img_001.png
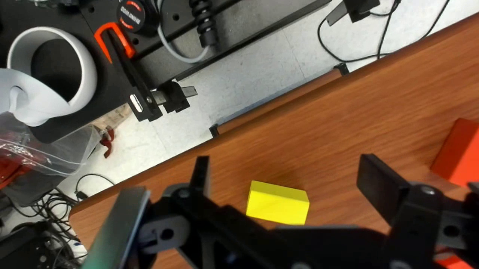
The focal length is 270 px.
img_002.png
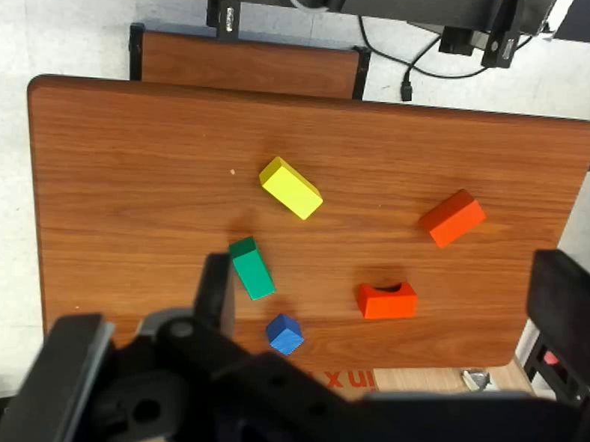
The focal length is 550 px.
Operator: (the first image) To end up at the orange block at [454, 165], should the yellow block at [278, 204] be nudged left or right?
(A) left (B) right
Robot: (B) right
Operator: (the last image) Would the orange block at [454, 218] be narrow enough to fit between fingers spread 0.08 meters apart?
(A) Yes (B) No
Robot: (A) Yes
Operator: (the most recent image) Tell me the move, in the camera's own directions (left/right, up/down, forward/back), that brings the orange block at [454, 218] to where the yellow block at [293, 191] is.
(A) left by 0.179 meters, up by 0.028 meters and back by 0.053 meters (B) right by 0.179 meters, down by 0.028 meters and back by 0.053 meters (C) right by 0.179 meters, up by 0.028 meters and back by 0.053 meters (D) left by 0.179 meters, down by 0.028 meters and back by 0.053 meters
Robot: (A) left by 0.179 meters, up by 0.028 meters and back by 0.053 meters
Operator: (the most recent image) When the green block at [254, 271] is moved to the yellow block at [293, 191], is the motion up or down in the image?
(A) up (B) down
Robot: (A) up
